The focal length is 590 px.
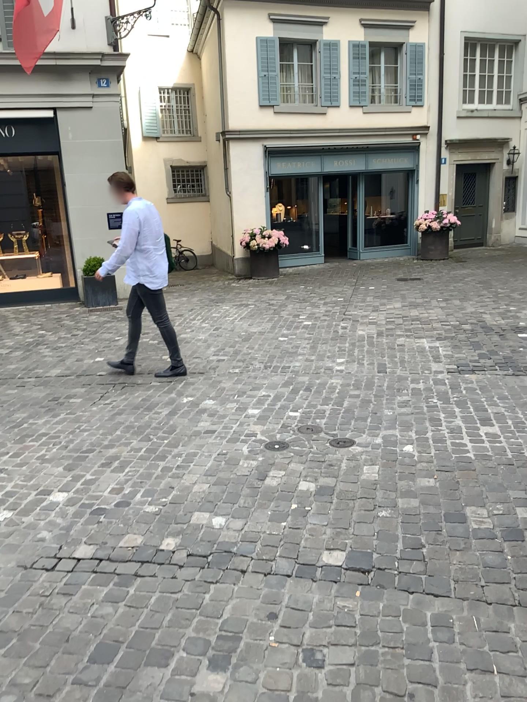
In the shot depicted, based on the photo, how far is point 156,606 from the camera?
236 centimetres

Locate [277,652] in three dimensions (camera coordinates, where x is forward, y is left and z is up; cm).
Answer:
(207, -5, -110)

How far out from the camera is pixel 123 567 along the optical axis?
2629 millimetres

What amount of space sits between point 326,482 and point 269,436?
0.76 m

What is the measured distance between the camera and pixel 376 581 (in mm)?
2455

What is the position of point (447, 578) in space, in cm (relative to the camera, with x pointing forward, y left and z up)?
(244, -77, -98)

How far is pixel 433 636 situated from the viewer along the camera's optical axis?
2127 mm

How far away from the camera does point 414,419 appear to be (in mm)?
4062

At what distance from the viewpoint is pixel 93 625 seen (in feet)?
7.41

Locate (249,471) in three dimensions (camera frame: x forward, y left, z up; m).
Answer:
(3.44, 0.07, -0.75)

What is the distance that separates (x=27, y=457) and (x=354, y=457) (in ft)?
6.85

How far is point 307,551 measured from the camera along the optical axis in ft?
8.79

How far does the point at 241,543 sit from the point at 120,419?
1.89m

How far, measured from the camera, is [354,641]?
2.12 m

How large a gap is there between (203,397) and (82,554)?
211 centimetres

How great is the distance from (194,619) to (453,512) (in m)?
1.38

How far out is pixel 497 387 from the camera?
4625 mm
